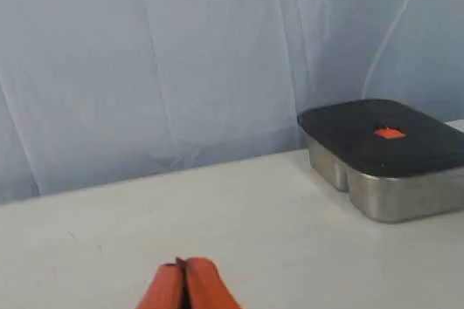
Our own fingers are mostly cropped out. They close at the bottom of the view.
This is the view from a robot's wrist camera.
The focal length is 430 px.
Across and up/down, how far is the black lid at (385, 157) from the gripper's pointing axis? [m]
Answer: Move 0.23 m to the right and 0.08 m down.
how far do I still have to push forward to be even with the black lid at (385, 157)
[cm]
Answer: Approx. 37 cm.
